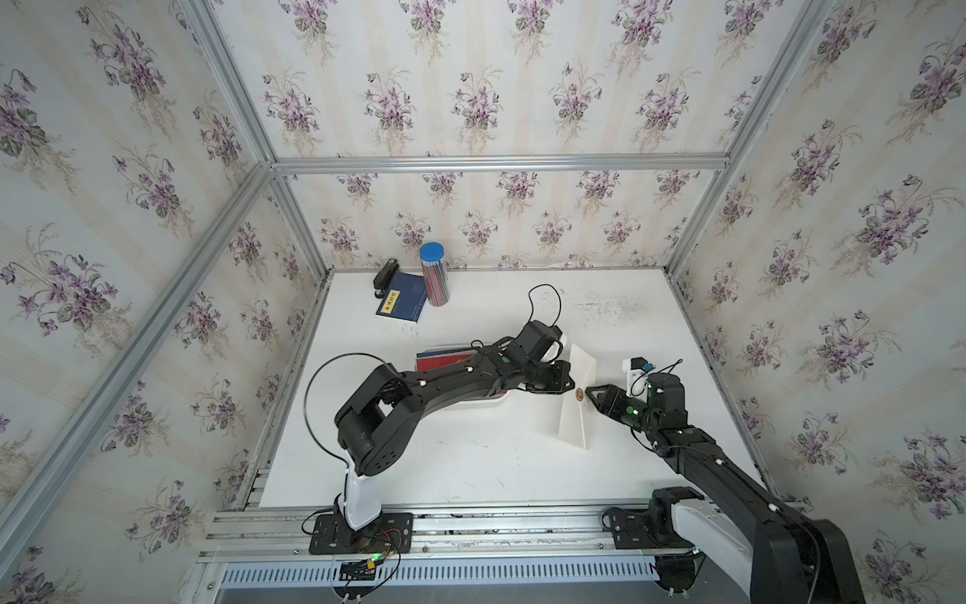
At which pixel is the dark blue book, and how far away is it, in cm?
(406, 294), 115.4 cm
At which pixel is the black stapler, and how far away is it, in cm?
(383, 278), 114.6 cm
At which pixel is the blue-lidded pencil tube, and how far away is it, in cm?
(432, 256), 99.7 cm
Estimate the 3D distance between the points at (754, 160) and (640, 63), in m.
0.380
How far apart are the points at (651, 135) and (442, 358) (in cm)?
78.6
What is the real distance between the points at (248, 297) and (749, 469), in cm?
126.0
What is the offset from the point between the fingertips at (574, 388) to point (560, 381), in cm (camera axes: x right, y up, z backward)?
-5.1, 3.4, 9.1
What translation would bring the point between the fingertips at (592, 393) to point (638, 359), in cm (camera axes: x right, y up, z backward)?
8.1, 9.1, 6.9
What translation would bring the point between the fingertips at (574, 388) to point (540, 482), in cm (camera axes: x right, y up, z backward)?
-8.1, -20.6, 1.5
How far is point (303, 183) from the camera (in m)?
1.022
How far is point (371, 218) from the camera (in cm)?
111.7
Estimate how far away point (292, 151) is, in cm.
94.6
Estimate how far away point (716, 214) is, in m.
1.061
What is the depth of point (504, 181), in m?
1.047
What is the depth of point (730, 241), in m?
1.005
